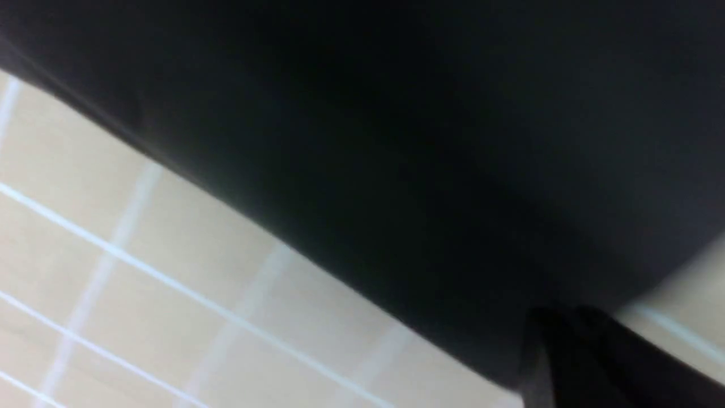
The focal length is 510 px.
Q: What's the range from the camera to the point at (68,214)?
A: Estimated at 16.6 cm.
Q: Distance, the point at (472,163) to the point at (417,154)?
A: Around 1.5 cm, point to point.
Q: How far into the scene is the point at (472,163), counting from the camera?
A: 14.3 cm, roughly.
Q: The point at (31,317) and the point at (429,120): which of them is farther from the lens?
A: The point at (31,317) is farther.
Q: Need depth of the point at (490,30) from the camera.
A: It's about 13.0 cm away.
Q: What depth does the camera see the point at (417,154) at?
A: That's 14.4 cm.
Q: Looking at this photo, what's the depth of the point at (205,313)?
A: It's about 17.5 cm away.
